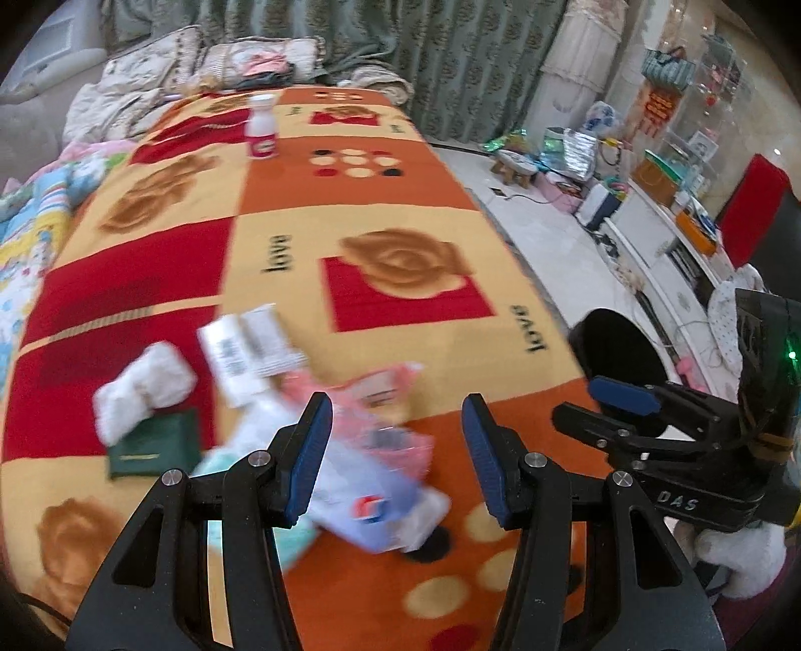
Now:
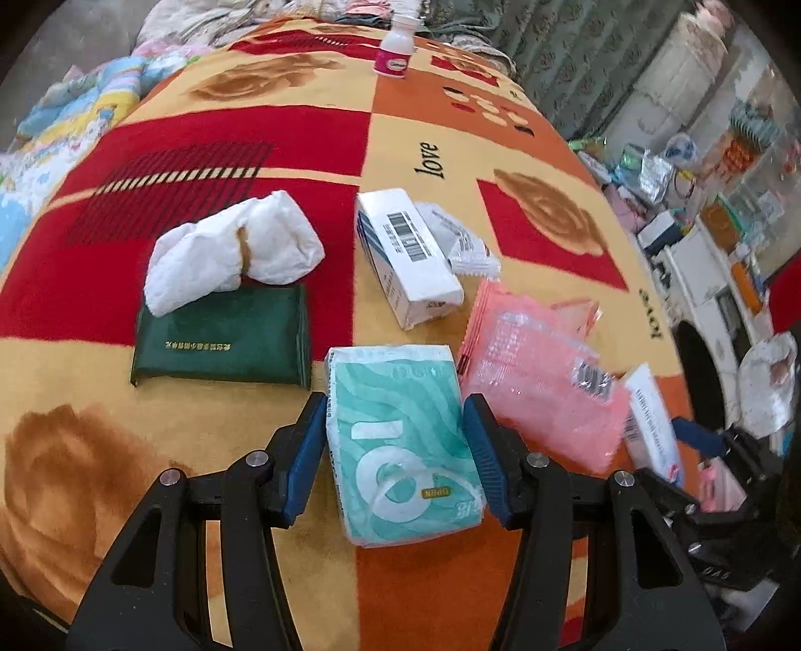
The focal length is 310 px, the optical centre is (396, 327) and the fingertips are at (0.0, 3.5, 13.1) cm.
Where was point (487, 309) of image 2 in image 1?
[291, 399]
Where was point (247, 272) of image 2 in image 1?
[152, 405]
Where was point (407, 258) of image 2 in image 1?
[232, 375]
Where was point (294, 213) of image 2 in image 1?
[167, 360]
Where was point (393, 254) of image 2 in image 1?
[224, 374]
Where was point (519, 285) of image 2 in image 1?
[342, 361]
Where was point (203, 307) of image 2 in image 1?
[137, 432]
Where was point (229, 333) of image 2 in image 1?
[155, 447]
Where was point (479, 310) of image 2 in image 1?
[288, 400]
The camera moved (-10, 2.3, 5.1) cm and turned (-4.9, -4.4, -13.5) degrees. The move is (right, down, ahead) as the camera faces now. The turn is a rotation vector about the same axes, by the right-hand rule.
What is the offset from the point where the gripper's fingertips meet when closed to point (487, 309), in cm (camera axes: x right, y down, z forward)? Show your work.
In image 1: (291, 399)
Lens distortion: small
Without the rotation = (291, 399) rotated by (4.9, 4.4, 13.5) degrees = (308, 348)
Disparity in x = 308 - 487 = -179 px
Pixels from centre = 308 - 396 = -88 px
Depth = (focal length * move right - pixels from centre * move ahead) / disparity = (310 * (-10) - (-88) * 5.1) / (-179) = (-3100 - (-448.8)) / (-179) = -2651.2 / (-179) = 14.8 cm
Right of the camera: about 4.5 cm
Down from the camera: about -0.9 cm
From the fingertips = (right, down, depth) - fingertips = (4.5, -0.9, 14.8) - (0.0, 3.5, 13.1) = (4.5, -4.4, 1.7) cm
Would closing now pinch that exact spot? no
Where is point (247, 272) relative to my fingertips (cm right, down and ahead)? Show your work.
In image 1: (152, 405)
Lens distortion: too large to triangulate
Depth by eye: about 12.2 cm
Right of the camera: about -6.5 cm
Down from the camera: about -2.4 cm
From the fingertips = (right, down, depth) - fingertips = (-6.5, -2.4, 12.2) - (0.0, 3.5, 13.1) = (-6.5, -5.9, -0.9) cm
Would closing now pinch that exact spot? no
